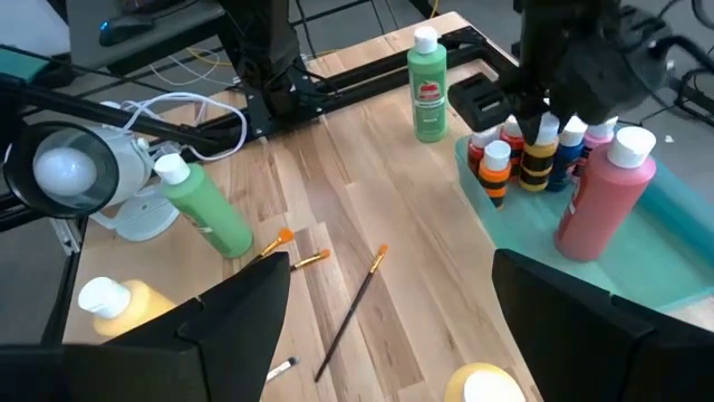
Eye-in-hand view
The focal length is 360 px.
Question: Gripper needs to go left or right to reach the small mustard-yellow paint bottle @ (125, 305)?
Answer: From what I can see, left.

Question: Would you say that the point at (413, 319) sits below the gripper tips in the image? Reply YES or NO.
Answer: YES.

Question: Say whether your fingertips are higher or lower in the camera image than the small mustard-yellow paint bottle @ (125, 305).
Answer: In the camera image, the fingertips appear higher than the small mustard-yellow paint bottle @ (125, 305).

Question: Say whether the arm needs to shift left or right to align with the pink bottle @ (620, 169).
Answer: My answer: right.

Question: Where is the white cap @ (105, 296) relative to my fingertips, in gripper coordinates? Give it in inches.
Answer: It's 8.6 in left, 4.6 in down and 5.7 in forward in the gripper's frame.

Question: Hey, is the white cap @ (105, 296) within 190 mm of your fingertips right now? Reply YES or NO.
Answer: NO.

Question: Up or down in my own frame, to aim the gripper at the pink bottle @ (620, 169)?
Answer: The gripper should go down.

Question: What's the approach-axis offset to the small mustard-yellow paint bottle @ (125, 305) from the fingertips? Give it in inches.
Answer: 6.0 in in the pointing direction.

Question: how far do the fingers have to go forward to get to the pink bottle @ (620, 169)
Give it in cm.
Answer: 18.9 cm in the pointing direction.

